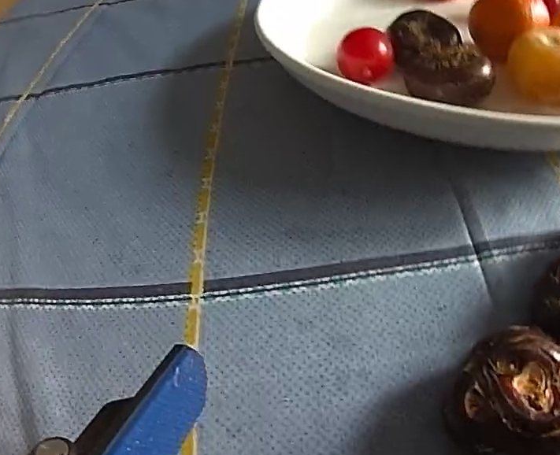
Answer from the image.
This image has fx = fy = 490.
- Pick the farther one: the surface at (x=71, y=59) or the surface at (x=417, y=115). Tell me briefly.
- The surface at (x=71, y=59), I'd say.
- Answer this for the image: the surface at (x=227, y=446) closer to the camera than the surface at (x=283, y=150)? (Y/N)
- Y
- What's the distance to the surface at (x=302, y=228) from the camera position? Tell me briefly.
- That's 19.0 cm.
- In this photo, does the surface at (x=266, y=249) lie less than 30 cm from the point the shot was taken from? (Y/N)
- Y
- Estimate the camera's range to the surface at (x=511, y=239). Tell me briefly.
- The surface at (x=511, y=239) sits about 17.0 cm away.
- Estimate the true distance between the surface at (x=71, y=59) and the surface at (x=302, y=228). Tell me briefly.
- I get 26.3 cm.
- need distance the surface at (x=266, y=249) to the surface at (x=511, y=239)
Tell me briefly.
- Straight line: 9.4 cm.
